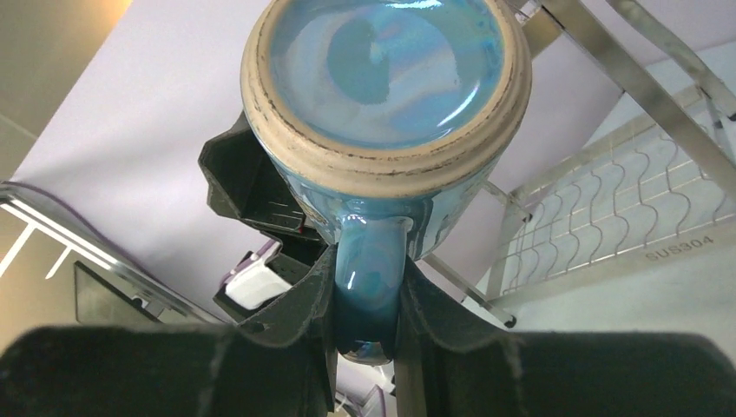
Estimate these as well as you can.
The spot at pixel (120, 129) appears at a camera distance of 774 mm.
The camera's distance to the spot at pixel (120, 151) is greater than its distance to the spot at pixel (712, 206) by 350 mm.
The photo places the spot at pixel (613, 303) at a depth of 518 mm.
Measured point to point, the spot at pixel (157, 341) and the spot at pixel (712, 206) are 574 mm apart.
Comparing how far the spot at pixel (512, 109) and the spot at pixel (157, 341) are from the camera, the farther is the spot at pixel (512, 109).
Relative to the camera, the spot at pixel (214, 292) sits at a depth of 842 mm.
